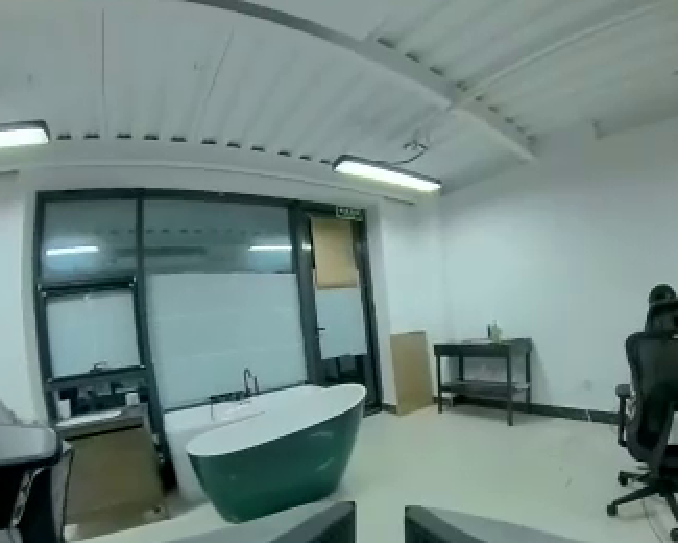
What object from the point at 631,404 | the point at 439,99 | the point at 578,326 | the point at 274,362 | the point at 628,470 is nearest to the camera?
the point at 631,404

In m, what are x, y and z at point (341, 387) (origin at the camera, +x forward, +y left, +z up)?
(2.323, -0.002, -0.885)

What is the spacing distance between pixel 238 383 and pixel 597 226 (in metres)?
3.670

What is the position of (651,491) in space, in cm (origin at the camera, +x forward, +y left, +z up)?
(86.3, -158.6, -102.4)

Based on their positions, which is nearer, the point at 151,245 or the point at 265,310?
the point at 151,245

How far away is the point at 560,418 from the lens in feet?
7.917

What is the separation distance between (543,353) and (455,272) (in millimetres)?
1444

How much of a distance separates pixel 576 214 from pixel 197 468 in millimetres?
3639

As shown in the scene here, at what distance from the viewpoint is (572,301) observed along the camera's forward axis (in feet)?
8.177

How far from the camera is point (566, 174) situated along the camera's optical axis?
2620 millimetres

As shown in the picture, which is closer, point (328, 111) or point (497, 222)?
point (328, 111)

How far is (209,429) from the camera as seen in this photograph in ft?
6.582

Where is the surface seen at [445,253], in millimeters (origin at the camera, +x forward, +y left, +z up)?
(3853, -1313, 255)

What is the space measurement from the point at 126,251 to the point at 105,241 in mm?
213

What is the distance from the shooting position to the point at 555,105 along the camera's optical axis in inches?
91.10

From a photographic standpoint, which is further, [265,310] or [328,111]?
[265,310]

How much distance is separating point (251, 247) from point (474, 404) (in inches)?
122.52

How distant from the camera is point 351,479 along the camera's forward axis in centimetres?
195.1

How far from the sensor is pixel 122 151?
2.458m

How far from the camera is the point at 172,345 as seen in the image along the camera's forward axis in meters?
2.680

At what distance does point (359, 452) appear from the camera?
2437 mm

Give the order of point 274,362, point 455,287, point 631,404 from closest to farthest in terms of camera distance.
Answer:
1. point 631,404
2. point 274,362
3. point 455,287

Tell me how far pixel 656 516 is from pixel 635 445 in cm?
46.4
